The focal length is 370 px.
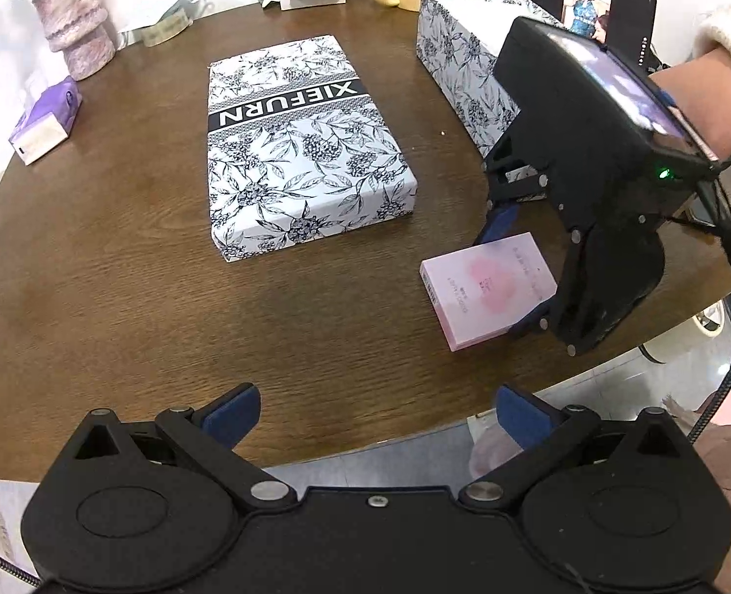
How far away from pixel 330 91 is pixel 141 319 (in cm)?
26.6

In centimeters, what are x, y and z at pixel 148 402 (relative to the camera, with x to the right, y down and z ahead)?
(-16.3, 7.9, 23.2)

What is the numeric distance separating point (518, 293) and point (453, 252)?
55mm

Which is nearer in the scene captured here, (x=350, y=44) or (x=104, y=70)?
(x=350, y=44)

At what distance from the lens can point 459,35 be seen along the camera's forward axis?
0.280 metres

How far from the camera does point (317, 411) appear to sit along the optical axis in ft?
0.761

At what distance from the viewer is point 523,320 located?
0.728 feet

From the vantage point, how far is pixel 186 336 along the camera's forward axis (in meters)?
0.253

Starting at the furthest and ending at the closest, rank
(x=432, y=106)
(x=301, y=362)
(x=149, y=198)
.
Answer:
1. (x=432, y=106)
2. (x=149, y=198)
3. (x=301, y=362)

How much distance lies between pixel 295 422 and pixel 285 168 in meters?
0.187

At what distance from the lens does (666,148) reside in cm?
7.3

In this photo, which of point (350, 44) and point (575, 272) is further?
point (350, 44)

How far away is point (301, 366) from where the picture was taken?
9.61 inches

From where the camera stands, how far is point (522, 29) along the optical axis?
3.88 inches

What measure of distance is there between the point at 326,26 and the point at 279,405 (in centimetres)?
53.3

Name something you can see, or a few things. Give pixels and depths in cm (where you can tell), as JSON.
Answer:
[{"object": "pink vase", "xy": [76, 37]}, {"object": "floral lid", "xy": [299, 144], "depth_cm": 27.9}, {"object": "tablet", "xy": [604, 16]}, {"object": "open floral box", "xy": [461, 55], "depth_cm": 29.0}, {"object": "purple tissue pack", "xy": [44, 124]}]

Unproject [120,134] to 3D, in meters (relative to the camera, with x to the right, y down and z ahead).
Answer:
(-0.317, -0.206, 0.359)

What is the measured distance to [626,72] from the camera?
0.098m
